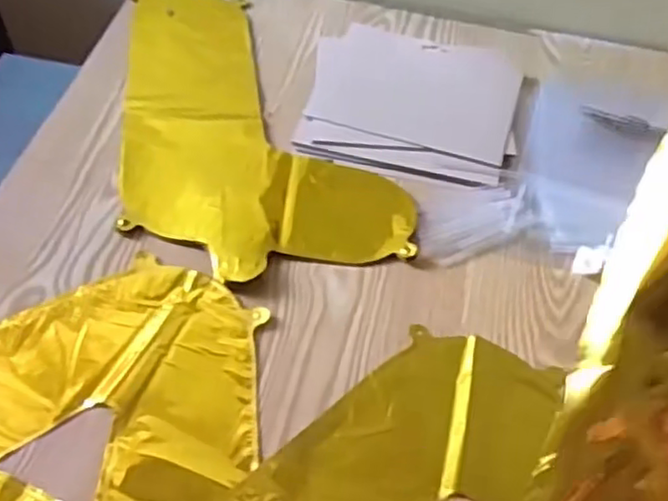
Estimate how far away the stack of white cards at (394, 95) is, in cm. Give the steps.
Endpoints: (311, 86), (511, 127)
Real size ≈ 20.1 cm
Size in the image = sqrt((511 - 311)^2 + (127 - 86)^2) = 204 px
Focal length ≈ 670 px
Distance = focal length * real size / size in the image = 670 * 20.1 / 204 = 66.0 cm
